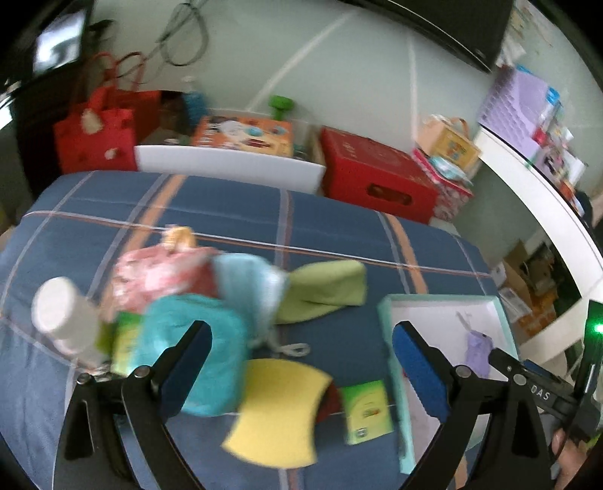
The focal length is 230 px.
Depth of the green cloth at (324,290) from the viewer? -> Roughly 9.9 inches
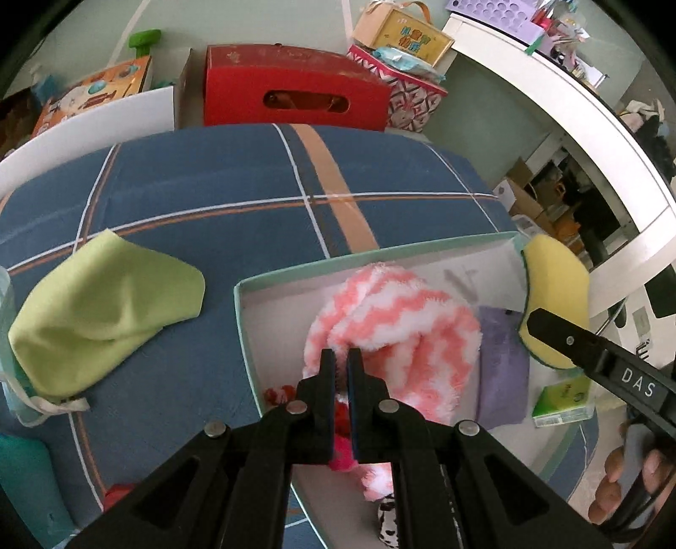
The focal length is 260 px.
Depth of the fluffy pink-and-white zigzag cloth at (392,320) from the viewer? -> Roughly 4.4 inches
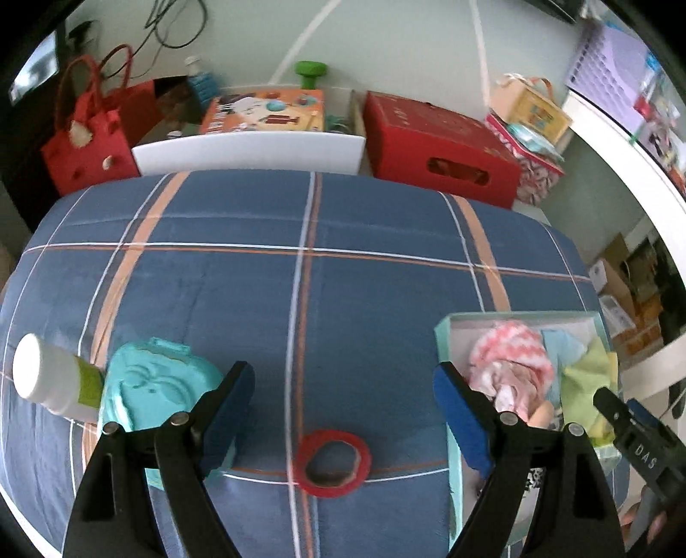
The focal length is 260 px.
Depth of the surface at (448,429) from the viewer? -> Roughly 7.6 inches
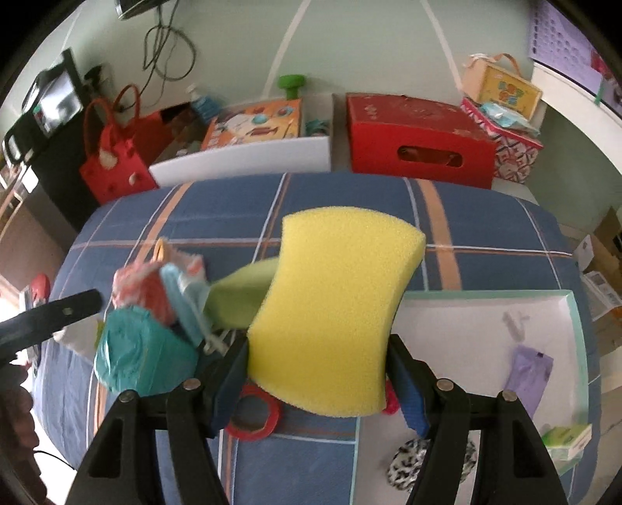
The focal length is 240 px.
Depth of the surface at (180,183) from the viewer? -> Roughly 17.4 inches
